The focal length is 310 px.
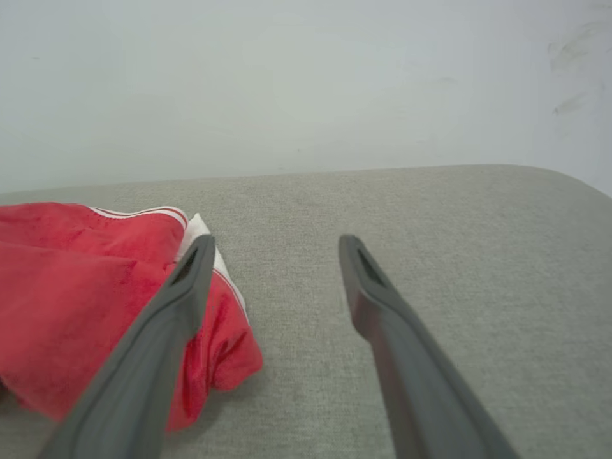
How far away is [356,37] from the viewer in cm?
46.0

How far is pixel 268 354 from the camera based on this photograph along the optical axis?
0.585 feet

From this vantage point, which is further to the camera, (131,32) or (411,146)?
(411,146)

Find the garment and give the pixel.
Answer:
(13, 286)

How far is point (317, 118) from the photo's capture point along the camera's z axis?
0.522m

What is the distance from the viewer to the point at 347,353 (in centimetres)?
18.1

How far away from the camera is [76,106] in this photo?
0.485m

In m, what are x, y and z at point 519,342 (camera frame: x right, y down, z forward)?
(0.123, 0.065, 0.191)

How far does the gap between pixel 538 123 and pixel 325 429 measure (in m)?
0.607

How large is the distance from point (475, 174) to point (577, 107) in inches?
12.14

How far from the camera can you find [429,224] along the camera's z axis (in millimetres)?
286

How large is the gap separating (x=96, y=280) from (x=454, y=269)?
23.0 centimetres

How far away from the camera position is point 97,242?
186 millimetres

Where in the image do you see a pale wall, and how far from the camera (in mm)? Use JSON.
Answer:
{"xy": [248, 83], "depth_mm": 486}

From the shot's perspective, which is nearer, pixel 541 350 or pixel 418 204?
pixel 541 350

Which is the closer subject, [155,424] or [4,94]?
[155,424]

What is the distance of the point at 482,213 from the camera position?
30.5 centimetres

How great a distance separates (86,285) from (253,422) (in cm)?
10.4

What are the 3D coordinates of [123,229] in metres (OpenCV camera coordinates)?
(-0.126, 0.000, 0.204)
